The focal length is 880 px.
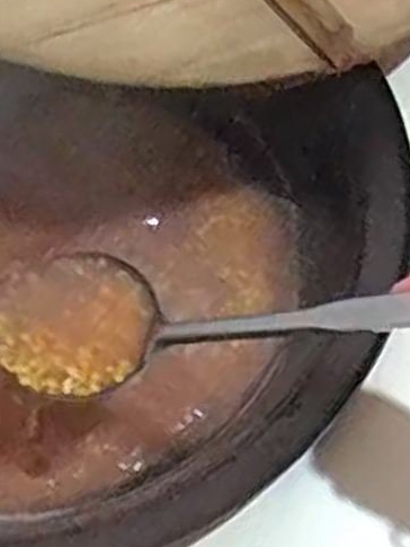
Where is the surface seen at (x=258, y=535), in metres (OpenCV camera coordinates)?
(0.034, 0.164, 0.551)

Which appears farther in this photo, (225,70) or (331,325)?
(225,70)

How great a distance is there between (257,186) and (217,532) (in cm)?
34.1

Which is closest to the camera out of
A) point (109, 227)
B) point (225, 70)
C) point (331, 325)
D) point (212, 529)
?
point (331, 325)

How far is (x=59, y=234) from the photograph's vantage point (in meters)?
0.808

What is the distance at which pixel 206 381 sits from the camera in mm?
715

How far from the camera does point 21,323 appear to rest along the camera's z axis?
603mm

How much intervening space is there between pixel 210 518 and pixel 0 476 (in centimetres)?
18.7

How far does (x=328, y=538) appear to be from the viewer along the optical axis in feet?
1.784

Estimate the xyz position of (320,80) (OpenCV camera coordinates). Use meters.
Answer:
(0.086, -0.144, 0.652)

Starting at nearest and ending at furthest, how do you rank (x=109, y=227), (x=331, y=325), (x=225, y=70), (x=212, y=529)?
(x=331, y=325) → (x=212, y=529) → (x=225, y=70) → (x=109, y=227)

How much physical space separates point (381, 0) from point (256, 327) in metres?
0.329

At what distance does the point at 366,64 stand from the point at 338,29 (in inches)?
1.79

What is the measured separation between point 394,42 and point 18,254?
369mm

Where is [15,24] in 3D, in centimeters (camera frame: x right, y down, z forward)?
(-14.1, -18.6, 66.1)

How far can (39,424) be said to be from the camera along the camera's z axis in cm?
67.8

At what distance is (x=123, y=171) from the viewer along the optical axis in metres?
0.836

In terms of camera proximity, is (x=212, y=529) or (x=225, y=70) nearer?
(x=212, y=529)

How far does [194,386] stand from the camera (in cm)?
71.4

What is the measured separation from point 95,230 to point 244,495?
33.4 cm

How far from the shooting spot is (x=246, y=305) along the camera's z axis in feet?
2.431

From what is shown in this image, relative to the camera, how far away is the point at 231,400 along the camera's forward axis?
711 millimetres

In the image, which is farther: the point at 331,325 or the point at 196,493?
the point at 196,493
